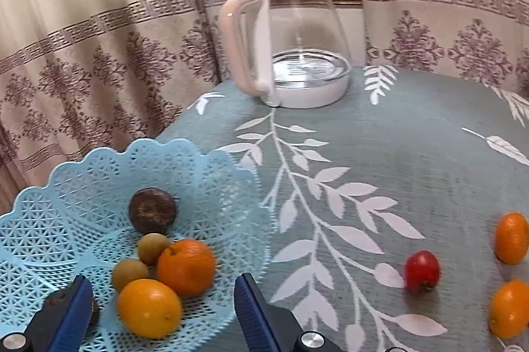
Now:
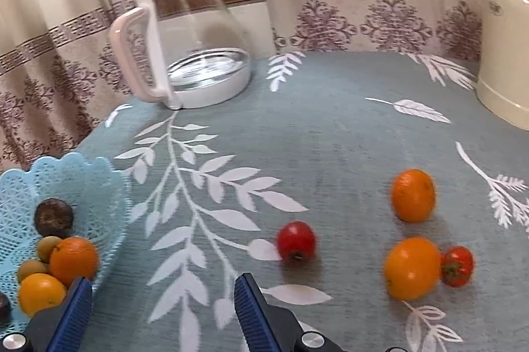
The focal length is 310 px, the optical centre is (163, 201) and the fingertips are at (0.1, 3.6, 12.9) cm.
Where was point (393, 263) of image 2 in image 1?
[500, 302]
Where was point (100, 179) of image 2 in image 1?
[216, 175]
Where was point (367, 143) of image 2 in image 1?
[470, 176]
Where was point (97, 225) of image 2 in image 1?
[206, 226]
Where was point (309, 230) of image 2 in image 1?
[435, 261]
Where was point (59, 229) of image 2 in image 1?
[161, 225]
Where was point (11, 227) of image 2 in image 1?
[95, 213]
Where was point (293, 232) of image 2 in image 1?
[422, 262]
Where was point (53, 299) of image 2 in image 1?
[171, 315]
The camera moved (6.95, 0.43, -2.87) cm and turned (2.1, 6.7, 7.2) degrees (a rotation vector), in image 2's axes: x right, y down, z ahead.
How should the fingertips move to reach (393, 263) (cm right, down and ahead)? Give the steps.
Same point in image 1: (500, 302)
Lens distortion: too large to triangulate
Depth by eye ≈ 14.3 cm
Right of the camera ≈ 13.6 cm
Down from the camera ≈ 3.7 cm
From the fingertips = (right, down, depth) - fingertips = (13.6, 3.7, 14.3) - (0.1, 3.6, 12.9) = (13.5, 0.1, 1.4) cm
Between the fingers? no
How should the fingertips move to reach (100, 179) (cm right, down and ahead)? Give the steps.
Same point in image 1: (216, 175)
Lens distortion: small
With the camera's turn undone = (216, 175) rotated by (-2.1, -6.7, -7.2) degrees = (176, 183)
Disparity in x = 176 - 100 = 76 px
Pixels from centre = 176 - 163 = 13 px
Depth = (focal length * move right - pixels from centre * move ahead) / disparity = (310 * 6.95 - 13 * (-2.87)) / 76 = (2154.5 - (-37.31)) / 76 = 2191.81 / 76 = 28.8 cm
Right of the camera = (x - centre x) * depth / focal length = (100 - 163) * 28.8 / 310 = -5.9 cm
Down from the camera = (y - centre y) * depth / focal length = (179 - 201) * 28.8 / 310 = -2.0 cm
From the fingertips = (right, down, depth) - fingertips = (-5.9, -2.0, 28.8) - (0.1, 3.6, 12.9) = (-6.0, -5.6, 15.9) cm
Between the fingers? no
